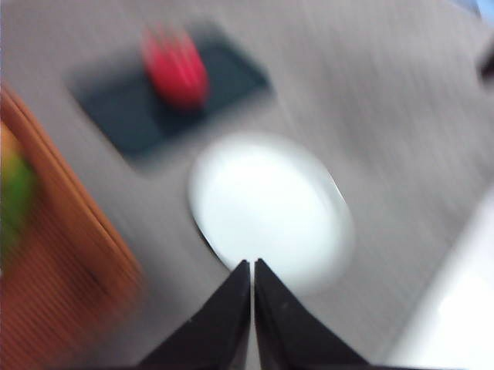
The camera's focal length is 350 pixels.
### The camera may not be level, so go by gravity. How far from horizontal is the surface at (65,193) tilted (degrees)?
67

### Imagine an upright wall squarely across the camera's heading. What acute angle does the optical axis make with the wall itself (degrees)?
36

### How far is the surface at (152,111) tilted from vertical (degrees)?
89

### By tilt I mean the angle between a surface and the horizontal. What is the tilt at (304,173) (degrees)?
28

